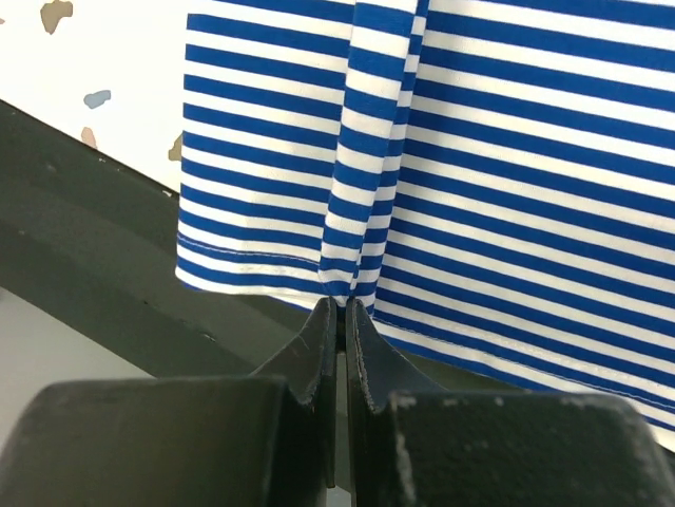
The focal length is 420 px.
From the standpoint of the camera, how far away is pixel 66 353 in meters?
0.251

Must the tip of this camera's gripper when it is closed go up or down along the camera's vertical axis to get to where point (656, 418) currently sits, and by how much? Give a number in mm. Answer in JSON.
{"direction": "down", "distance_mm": 42}

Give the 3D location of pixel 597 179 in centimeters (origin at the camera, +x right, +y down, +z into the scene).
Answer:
(7.8, -2.5, 12.7)

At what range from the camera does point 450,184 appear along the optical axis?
5.49 inches

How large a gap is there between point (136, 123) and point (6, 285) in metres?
0.148

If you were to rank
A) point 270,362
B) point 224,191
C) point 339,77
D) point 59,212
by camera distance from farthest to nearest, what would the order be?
point 59,212 > point 224,191 > point 339,77 > point 270,362

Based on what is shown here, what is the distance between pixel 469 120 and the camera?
5.11 inches

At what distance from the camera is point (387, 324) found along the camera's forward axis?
170 mm

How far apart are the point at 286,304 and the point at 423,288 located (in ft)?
0.202

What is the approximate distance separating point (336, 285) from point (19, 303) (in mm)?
215

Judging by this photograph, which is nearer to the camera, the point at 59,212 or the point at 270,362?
the point at 270,362

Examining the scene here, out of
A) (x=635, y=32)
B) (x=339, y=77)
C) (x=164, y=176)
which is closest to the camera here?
(x=635, y=32)

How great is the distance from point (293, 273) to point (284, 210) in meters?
0.027

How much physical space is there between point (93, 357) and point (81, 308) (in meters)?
0.035

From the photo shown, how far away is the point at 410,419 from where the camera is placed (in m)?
0.032

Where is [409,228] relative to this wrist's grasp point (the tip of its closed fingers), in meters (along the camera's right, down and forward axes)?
(0.024, -0.029, 0.000)

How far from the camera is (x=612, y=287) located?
5.53 inches

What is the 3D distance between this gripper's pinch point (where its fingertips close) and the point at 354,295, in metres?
0.008

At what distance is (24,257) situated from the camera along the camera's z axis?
227 mm

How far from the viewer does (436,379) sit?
0.178 meters

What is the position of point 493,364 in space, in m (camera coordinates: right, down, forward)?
(0.059, 0.042, 0.165)

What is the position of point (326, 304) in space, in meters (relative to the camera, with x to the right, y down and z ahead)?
(-0.006, 0.014, 0.135)

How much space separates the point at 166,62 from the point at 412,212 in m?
0.112

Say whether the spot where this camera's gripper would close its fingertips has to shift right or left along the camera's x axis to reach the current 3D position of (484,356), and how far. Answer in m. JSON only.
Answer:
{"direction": "right", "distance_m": 0.056}

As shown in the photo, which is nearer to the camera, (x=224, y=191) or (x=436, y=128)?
(x=436, y=128)

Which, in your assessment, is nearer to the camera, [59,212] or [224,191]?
[224,191]

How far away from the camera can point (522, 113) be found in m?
0.125
